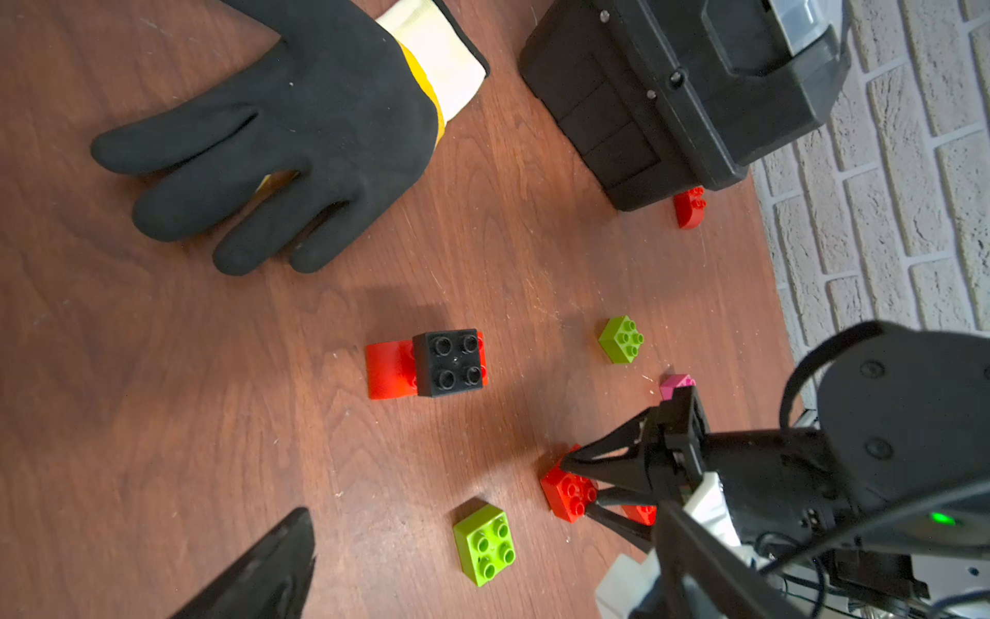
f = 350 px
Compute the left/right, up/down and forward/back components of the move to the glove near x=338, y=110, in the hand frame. 3.6 in left, then 3.9 in up, then 7.2 in forward
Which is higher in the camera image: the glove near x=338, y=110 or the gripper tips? the glove near x=338, y=110
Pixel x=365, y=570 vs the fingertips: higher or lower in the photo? lower
